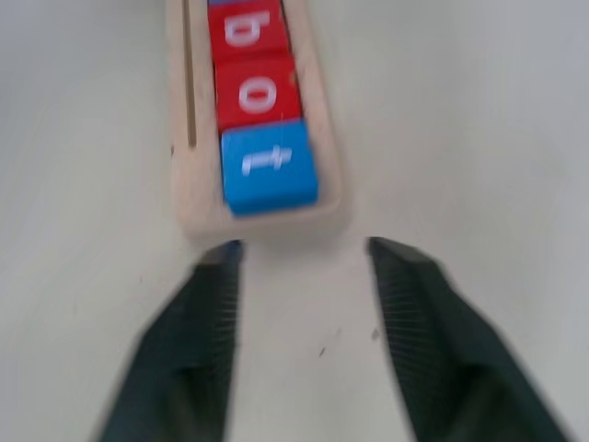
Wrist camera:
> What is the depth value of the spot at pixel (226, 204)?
12.2 cm
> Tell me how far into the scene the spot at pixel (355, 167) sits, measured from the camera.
13.5 cm
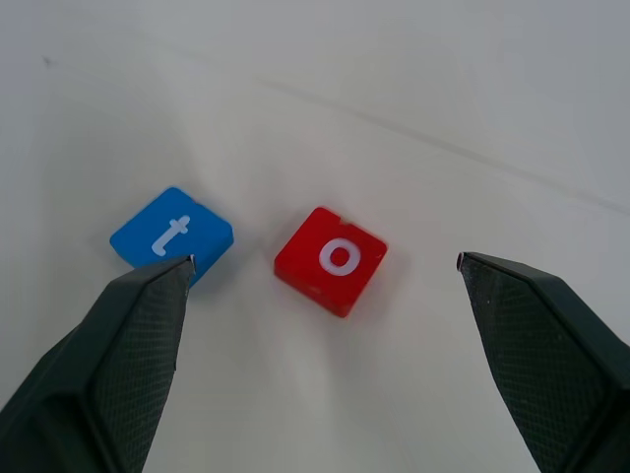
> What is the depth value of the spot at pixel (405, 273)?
13.6 cm
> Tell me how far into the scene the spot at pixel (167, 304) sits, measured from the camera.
8.2 cm
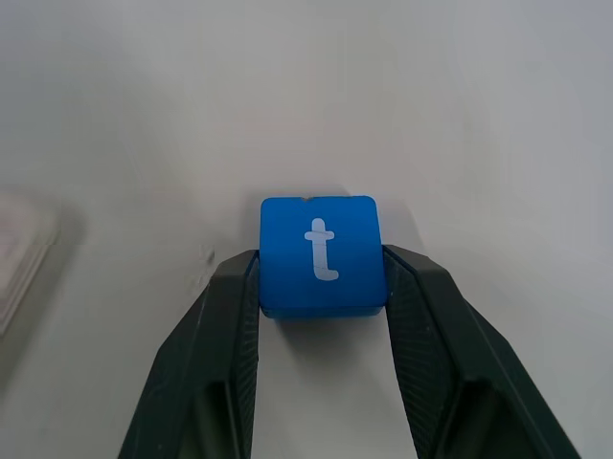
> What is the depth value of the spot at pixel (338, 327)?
10.7 cm
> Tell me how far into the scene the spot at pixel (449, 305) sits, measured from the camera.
6.8 cm
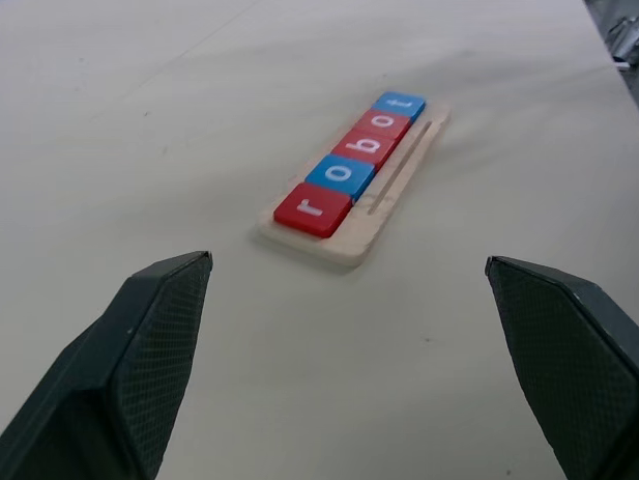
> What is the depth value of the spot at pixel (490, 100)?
28.8 cm
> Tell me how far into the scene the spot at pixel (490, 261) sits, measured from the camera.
9.8 cm
